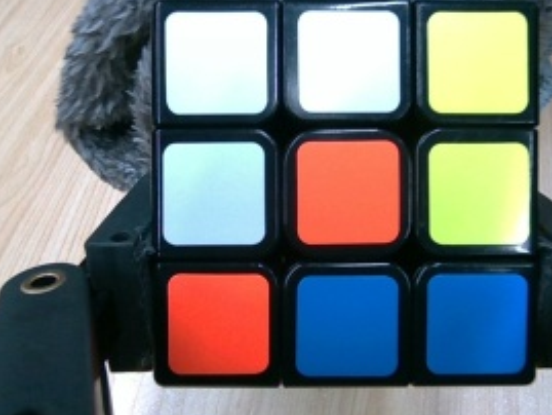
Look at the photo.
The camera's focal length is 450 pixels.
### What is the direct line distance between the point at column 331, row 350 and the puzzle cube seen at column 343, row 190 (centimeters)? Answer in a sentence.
The estimated distance from the puzzle cube seen at column 343, row 190 to the point at column 331, row 350 is 2.7 cm.

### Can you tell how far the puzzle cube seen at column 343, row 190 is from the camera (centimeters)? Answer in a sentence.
Measured from the camera, the puzzle cube seen at column 343, row 190 is 7.3 cm away.

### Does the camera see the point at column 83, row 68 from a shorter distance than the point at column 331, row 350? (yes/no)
no

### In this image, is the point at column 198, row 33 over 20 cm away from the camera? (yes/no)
no

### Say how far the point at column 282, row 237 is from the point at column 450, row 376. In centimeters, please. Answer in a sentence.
Between the point at column 282, row 237 and the point at column 450, row 376, the distance is 3.7 cm.

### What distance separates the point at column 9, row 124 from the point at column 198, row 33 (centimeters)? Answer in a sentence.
The point at column 9, row 124 and the point at column 198, row 33 sit about 27.5 cm from each other.

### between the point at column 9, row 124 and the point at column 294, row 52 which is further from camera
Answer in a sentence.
Comparing how far the point at column 9, row 124 and the point at column 294, row 52 are from the camera, the farther is the point at column 9, row 124.

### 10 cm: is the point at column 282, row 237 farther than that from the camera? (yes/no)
no

